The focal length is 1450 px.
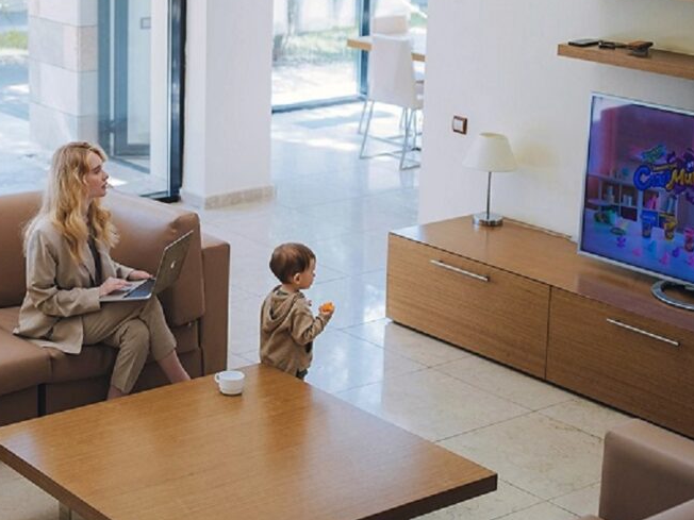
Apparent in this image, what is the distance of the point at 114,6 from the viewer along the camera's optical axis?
8.49 m

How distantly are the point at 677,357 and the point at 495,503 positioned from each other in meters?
1.08

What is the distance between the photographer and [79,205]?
5.43 m

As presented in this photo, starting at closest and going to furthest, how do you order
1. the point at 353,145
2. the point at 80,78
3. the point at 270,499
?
the point at 270,499 < the point at 80,78 < the point at 353,145

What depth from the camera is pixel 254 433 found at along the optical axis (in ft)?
15.8

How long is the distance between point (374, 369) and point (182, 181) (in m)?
3.01

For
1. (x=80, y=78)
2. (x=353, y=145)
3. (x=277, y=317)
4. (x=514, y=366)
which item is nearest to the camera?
(x=277, y=317)

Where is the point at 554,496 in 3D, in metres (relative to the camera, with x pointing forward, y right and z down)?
(5.32, 0.76, 0.87)

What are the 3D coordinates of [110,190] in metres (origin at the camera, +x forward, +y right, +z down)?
(6.20, -1.01, -0.30)

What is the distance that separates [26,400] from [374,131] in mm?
6242

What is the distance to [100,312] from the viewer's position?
5.48 meters

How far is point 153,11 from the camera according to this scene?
8663mm

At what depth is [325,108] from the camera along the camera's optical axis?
12103 millimetres

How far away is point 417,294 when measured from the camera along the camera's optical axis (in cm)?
689

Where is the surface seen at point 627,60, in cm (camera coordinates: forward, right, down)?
(608, 118, -84)

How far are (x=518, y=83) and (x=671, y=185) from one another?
3.94 ft

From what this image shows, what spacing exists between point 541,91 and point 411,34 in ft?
15.9

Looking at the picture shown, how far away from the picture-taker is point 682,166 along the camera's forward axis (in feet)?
19.7

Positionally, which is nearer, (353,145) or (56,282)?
(56,282)

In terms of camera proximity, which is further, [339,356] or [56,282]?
[339,356]

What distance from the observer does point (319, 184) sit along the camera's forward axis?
9.63 meters

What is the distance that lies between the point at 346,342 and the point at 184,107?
269cm
